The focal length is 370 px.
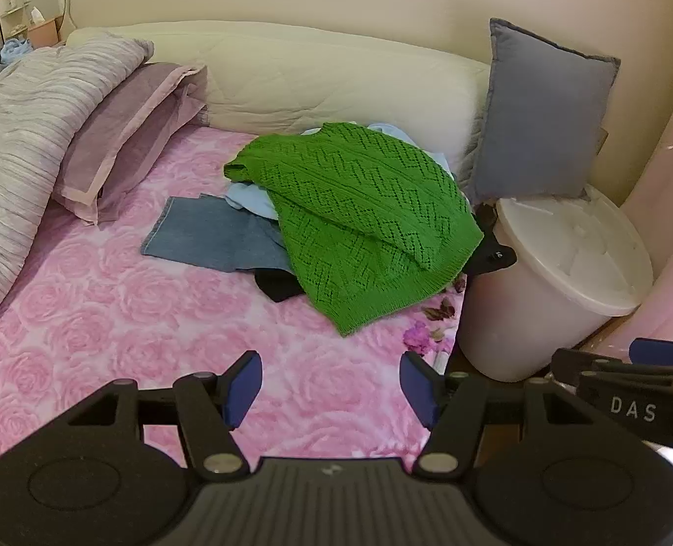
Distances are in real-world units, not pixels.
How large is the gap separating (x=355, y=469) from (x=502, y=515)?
0.028m

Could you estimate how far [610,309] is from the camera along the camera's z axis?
0.628 m

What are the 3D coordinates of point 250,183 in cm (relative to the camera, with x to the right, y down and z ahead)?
(-16.7, -17.5, 69.4)

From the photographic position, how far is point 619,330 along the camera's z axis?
684mm

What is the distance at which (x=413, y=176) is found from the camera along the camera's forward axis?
0.582m

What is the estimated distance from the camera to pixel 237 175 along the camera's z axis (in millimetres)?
708

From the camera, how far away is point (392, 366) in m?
0.546

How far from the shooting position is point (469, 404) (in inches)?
3.26

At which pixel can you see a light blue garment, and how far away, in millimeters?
[250,199], 677 millimeters

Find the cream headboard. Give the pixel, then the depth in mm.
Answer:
[328,79], 775 mm

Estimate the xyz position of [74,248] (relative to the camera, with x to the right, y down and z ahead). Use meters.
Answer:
(-0.560, -0.052, 0.646)

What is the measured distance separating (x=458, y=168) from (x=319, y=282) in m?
0.463

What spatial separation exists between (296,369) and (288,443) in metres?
0.115

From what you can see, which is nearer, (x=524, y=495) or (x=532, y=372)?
(x=524, y=495)

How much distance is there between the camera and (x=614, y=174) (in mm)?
848

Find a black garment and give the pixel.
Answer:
(277, 283)

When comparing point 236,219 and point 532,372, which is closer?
point 236,219

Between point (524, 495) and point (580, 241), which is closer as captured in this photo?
point (524, 495)

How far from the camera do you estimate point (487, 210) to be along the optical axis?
0.862m

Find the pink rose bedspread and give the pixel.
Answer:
[107,330]

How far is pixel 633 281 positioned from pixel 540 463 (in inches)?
36.27

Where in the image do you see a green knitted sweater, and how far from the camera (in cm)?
[363, 221], 57.2 cm
